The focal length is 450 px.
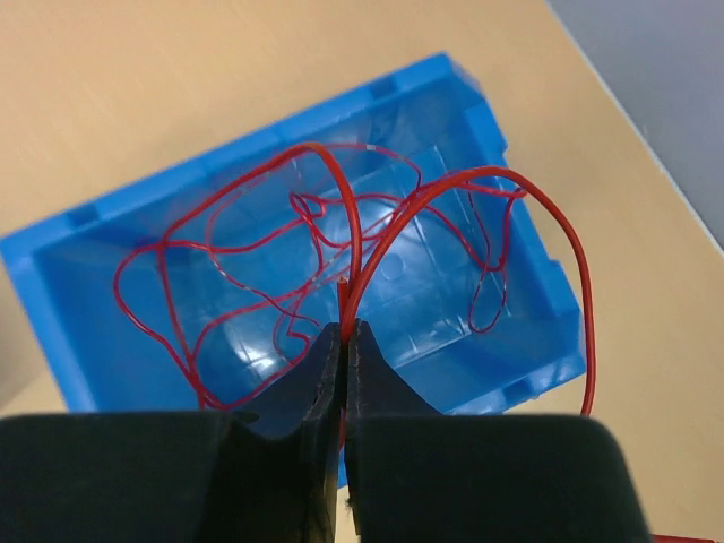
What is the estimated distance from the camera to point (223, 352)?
0.949 ft

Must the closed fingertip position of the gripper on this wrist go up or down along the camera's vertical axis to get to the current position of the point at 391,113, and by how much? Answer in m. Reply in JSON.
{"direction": "up", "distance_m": 0.096}

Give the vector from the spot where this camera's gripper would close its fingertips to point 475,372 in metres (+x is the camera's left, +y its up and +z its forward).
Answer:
(-0.063, -0.031, 0.081)

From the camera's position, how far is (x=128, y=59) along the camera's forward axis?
297 millimetres

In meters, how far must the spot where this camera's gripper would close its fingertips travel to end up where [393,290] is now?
0.152

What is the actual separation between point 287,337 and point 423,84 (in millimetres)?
175

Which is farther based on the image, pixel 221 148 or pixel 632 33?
pixel 632 33

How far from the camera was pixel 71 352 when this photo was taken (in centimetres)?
18.0

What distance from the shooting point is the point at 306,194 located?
10.88 inches

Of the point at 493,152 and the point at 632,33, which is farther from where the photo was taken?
the point at 632,33

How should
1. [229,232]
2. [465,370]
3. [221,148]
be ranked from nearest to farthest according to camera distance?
1. [221,148]
2. [465,370]
3. [229,232]

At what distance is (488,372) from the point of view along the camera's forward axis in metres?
0.221

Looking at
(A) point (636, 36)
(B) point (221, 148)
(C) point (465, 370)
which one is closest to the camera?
(B) point (221, 148)

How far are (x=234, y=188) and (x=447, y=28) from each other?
20.5 cm

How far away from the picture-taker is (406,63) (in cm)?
31.0

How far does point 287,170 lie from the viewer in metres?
0.224

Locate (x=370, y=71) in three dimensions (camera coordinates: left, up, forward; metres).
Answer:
(-0.004, 0.140, 0.308)

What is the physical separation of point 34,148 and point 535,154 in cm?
33.9

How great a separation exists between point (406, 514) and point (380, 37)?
334 mm

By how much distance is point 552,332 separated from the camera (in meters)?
0.232

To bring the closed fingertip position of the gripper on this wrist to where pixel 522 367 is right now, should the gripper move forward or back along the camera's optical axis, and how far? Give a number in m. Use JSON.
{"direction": "forward", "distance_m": 0.057}

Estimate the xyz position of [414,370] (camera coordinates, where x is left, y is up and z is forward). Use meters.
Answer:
(-0.032, -0.061, 0.284)

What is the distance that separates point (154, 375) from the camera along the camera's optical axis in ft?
0.753

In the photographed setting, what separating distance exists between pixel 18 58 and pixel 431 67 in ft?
0.916

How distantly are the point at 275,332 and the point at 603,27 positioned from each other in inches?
12.36

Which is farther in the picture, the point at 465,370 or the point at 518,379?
the point at 465,370

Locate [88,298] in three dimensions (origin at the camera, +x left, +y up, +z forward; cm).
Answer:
(12.4, -1.1, 19.9)
